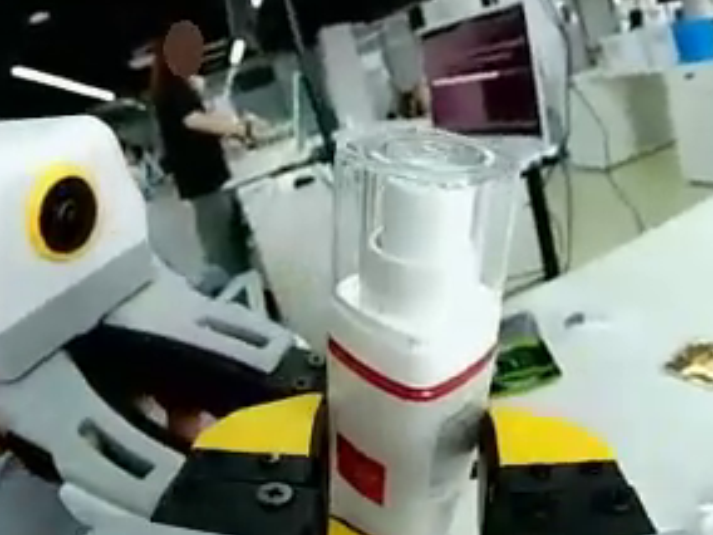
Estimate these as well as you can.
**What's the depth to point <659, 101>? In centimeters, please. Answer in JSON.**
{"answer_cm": 332.3}

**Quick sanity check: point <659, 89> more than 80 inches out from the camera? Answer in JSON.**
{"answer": true}

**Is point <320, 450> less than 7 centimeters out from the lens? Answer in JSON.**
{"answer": false}

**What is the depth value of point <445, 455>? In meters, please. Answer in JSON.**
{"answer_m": 0.106}

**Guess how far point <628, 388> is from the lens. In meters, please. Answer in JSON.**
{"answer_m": 0.416}

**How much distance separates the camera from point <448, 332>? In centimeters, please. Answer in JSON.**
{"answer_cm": 9.2}

